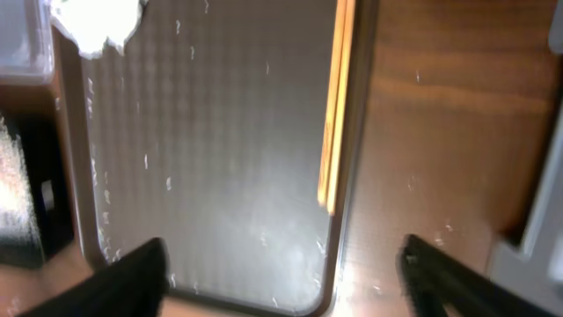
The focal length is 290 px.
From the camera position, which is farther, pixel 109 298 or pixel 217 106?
pixel 217 106

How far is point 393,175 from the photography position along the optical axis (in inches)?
9.89

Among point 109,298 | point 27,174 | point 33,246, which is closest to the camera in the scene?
point 109,298

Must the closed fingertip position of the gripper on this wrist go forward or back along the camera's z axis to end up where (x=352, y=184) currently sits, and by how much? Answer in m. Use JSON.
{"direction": "forward", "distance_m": 0.165}

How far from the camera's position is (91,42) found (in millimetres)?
263

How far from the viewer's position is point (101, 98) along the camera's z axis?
0.298 m

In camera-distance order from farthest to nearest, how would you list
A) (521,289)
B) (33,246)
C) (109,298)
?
(33,246)
(521,289)
(109,298)

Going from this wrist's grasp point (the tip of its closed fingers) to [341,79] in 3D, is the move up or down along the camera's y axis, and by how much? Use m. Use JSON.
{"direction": "up", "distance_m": 0.099}

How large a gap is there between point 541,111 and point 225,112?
10.09 inches

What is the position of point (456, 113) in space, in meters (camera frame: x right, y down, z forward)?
(0.143, -0.035, 0.229)

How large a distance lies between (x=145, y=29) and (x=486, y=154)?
1.056ft

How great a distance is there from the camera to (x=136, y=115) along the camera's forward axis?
294 mm

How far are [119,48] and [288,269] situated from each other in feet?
0.918

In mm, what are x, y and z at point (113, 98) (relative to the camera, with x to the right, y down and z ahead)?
(-171, -61, 295)

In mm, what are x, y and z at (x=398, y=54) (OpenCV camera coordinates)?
(97, -83, 229)

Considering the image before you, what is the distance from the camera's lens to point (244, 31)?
0.250 meters

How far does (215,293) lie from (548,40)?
1.239 ft

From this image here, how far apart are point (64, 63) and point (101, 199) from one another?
152mm

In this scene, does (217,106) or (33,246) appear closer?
(217,106)

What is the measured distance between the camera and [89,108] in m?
0.305

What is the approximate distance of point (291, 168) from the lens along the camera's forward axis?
26.8cm

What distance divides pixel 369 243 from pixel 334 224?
0.038 metres

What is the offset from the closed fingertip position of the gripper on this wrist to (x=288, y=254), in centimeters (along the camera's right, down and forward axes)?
(1.1, 6.3, 19.4)

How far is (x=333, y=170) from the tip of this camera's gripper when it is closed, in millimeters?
170

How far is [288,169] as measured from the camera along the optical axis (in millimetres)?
269

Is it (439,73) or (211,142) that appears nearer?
(439,73)

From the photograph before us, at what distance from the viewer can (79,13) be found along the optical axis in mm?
255
